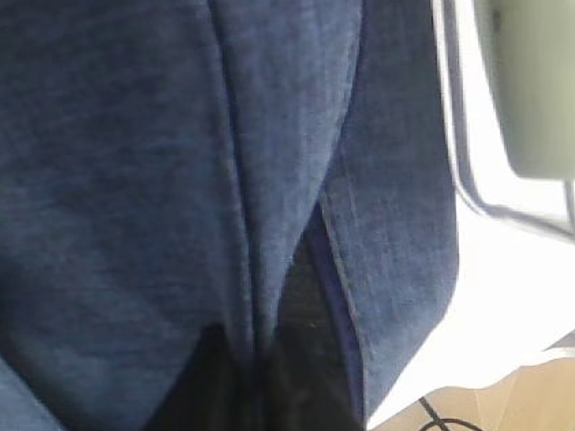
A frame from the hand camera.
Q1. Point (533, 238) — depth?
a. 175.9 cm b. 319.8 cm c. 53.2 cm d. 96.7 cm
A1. c. 53.2 cm

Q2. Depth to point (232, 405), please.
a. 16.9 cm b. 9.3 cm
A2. b. 9.3 cm

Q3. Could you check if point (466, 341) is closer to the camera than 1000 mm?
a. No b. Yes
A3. b. Yes

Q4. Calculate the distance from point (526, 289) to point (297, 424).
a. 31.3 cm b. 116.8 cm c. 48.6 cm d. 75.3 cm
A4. c. 48.6 cm

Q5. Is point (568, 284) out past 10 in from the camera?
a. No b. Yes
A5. b. Yes

